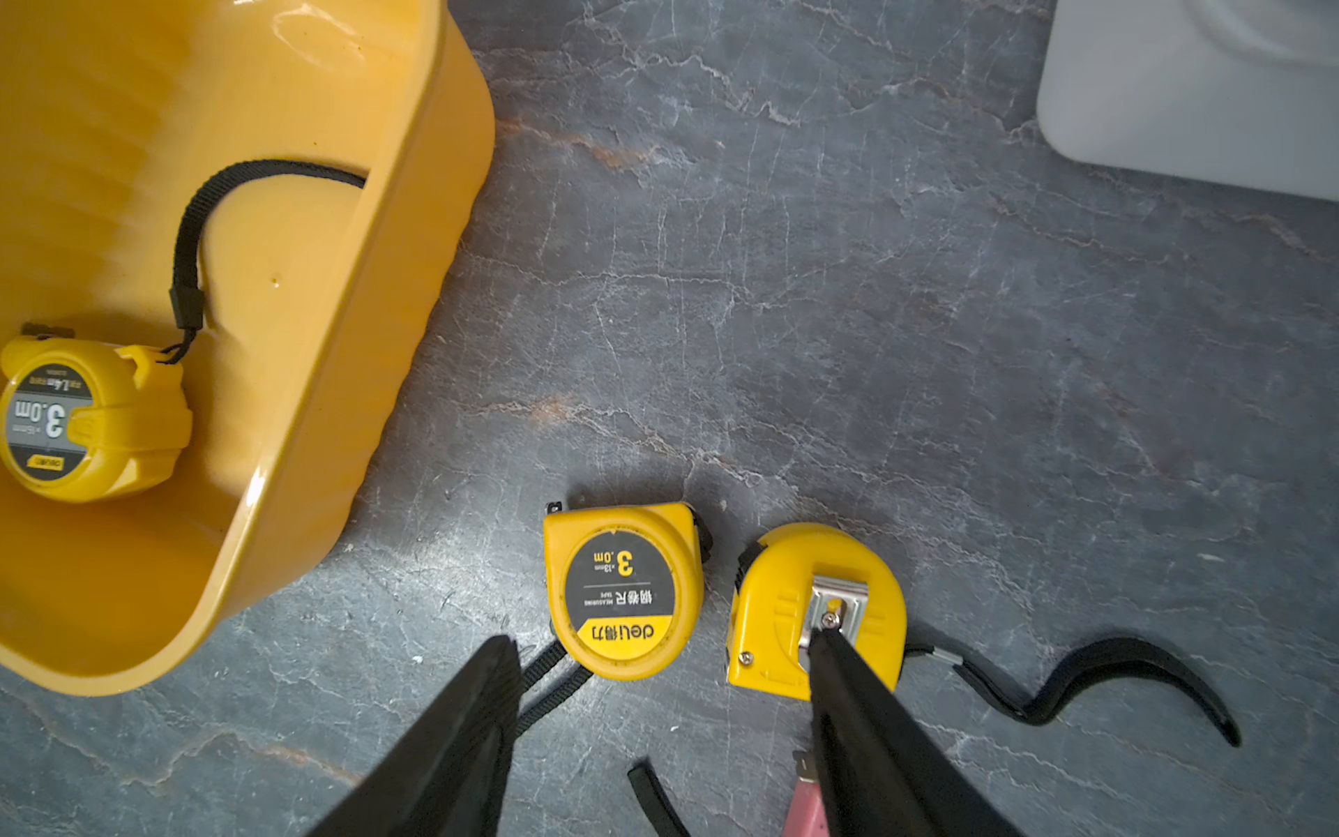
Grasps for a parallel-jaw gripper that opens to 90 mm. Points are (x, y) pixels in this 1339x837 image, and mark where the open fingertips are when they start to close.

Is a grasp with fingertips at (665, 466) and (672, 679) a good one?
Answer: Yes

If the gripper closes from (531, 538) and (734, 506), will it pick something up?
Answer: Yes

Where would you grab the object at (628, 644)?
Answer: [[638, 453], [642, 692]]

